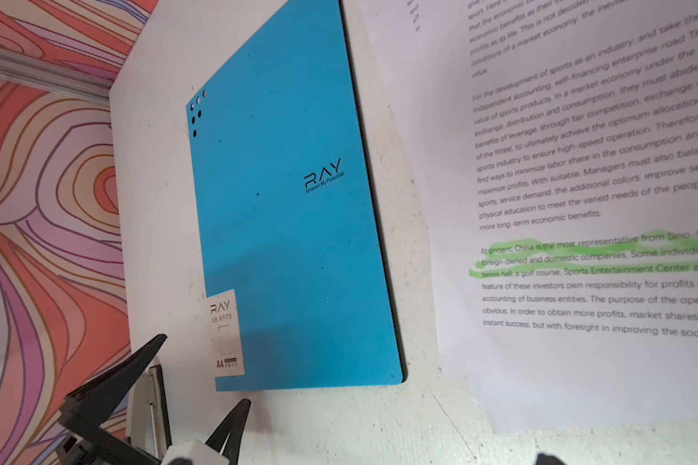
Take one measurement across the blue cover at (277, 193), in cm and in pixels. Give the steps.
Actual size: about 32.0 cm
Edges: (251, 37), (311, 386)
Size in pixels = sqrt((311 - 251)^2 + (386 - 37)^2) = 354 px
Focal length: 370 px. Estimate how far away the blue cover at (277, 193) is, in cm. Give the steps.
Depth = focal length * actual size / size in pixels = 370 * 32.0 / 354 = 33.4 cm
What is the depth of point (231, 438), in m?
0.326
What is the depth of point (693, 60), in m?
0.152
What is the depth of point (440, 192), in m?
0.231
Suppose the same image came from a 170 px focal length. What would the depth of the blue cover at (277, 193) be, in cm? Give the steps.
Depth = focal length * actual size / size in pixels = 170 * 32.0 / 354 = 15.4 cm
